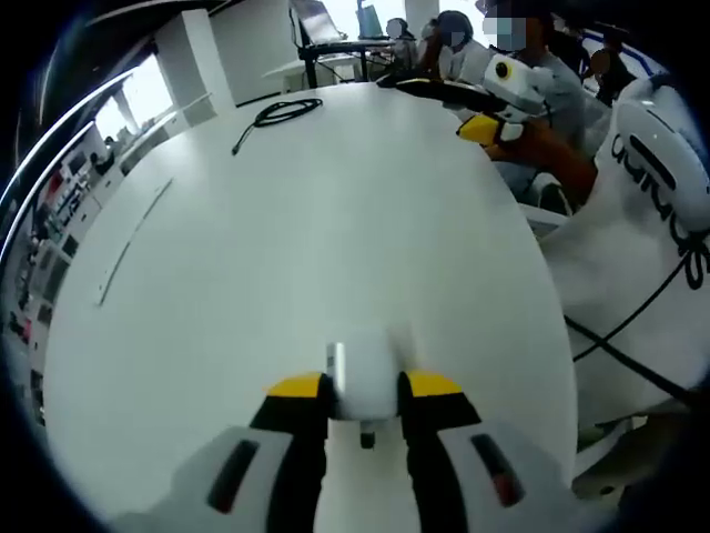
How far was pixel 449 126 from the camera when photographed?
1.024ft

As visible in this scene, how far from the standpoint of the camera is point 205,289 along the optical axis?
7.20 inches

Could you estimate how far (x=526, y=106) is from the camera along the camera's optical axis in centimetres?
17.3

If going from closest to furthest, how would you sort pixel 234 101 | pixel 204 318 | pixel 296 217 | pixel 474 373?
pixel 474 373
pixel 204 318
pixel 296 217
pixel 234 101

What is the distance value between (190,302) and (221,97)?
15.306 ft

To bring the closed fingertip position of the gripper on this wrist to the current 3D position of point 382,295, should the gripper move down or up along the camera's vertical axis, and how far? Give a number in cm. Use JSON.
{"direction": "up", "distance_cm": 2.8}

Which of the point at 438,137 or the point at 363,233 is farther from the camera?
the point at 438,137

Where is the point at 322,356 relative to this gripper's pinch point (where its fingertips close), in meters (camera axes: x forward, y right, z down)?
(0.019, -0.021, 0.010)

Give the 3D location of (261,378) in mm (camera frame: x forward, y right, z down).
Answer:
(137, -67, 78)

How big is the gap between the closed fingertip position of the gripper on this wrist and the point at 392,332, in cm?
3.4

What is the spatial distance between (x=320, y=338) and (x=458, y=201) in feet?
0.579

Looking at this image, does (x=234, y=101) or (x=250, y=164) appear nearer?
(x=250, y=164)

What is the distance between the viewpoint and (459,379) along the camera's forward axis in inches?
4.88

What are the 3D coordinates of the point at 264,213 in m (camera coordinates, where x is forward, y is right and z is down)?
(0.229, -0.099, -0.053)

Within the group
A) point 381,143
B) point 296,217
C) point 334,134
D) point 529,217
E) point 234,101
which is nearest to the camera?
point 296,217

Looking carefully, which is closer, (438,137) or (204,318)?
(204,318)

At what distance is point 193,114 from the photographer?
89.54 inches

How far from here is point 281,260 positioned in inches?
7.52

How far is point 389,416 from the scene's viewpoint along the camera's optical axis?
0.085 m

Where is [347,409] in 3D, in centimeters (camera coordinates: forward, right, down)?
(8.8, -0.5, 6.3)

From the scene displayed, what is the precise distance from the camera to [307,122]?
0.368 meters

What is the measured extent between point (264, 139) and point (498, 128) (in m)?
0.369

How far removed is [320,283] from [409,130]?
274mm

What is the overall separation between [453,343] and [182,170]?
0.549m

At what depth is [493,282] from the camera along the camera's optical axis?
158mm

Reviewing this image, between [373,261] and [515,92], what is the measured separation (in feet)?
0.862

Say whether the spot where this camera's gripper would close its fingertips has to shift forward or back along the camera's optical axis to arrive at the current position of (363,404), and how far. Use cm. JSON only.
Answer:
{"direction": "back", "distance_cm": 3.6}
